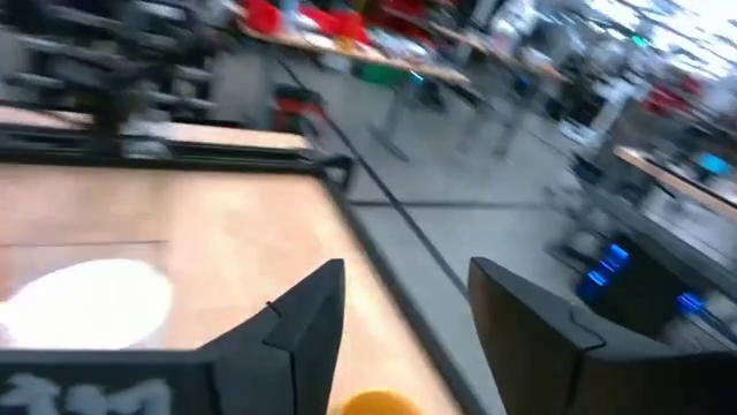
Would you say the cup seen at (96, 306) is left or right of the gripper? Left
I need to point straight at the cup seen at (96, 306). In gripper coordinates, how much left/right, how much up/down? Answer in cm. 19.5 centimetres to the left, then 9.2 centimetres down
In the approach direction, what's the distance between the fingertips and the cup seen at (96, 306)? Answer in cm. 11.2 centimetres
